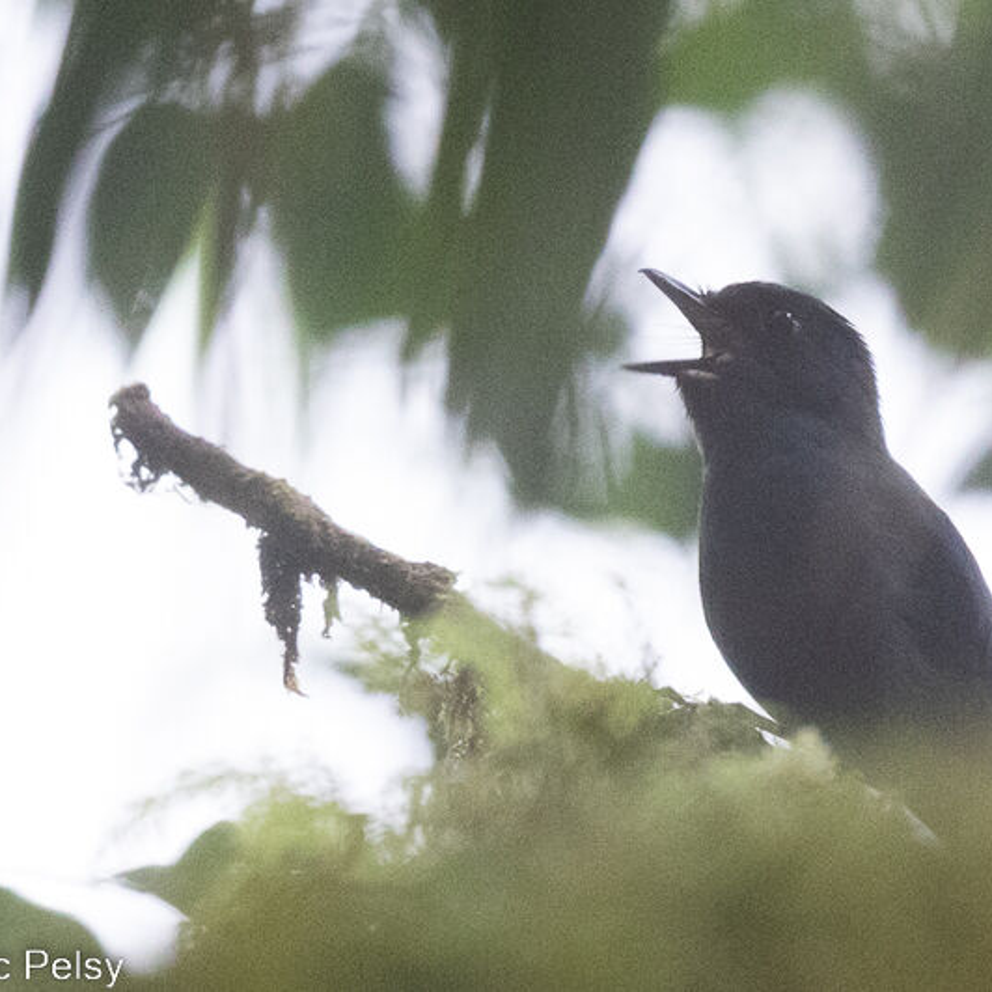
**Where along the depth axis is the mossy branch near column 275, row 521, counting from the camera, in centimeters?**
29.2 centimeters

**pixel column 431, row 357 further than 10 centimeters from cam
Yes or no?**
yes

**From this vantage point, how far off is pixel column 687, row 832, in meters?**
0.157 meters

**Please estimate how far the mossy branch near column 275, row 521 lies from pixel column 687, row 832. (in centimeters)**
14.8 centimeters

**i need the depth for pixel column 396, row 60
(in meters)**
0.202 meters

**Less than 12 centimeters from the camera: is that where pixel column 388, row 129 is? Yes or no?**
no

